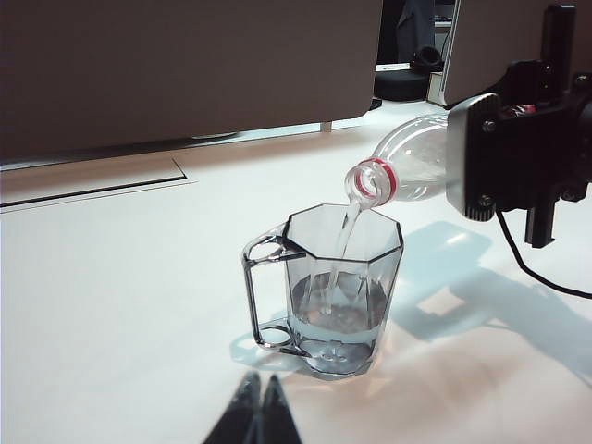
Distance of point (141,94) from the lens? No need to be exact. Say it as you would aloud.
Sixty-five centimetres
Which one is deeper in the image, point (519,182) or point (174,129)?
Point (174,129)
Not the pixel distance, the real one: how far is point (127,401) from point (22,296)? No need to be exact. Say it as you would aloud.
Seventeen centimetres
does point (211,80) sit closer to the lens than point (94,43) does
No
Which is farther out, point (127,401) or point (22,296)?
Point (22,296)
